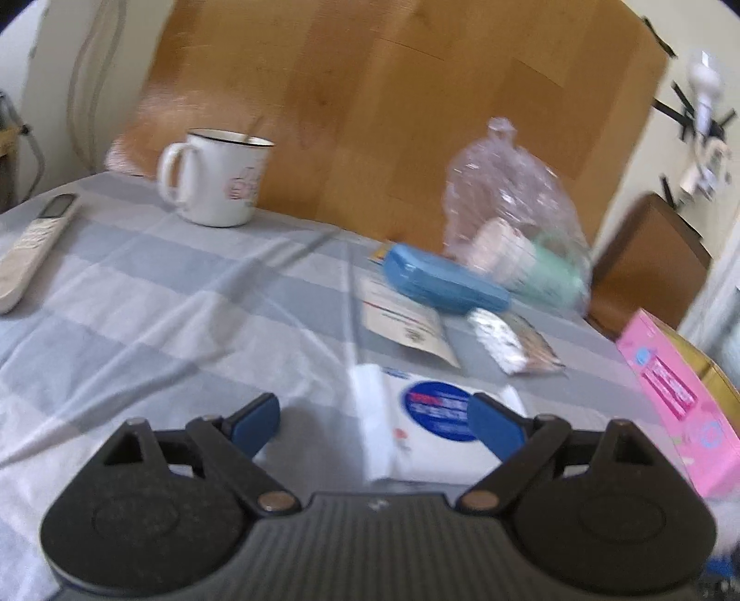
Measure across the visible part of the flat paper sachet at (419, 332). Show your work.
Physical span ≈ 8.0 cm
Edge pixels: (360, 294), (454, 354)
Span in pixels = √((454 − 360)² + (354 − 294)²) = 112 px
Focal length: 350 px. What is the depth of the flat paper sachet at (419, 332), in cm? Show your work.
Distance from the camera = focal length × physical span / span in pixels = 350 × 8.0 / 112 = 25.0 cm
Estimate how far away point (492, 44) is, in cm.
32.7
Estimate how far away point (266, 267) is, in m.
0.26
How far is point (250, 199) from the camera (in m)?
0.31
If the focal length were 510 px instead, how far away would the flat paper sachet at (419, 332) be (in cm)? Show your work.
Distance from the camera = focal length × physical span / span in pixels = 510 × 8.0 / 112 = 36.4 cm
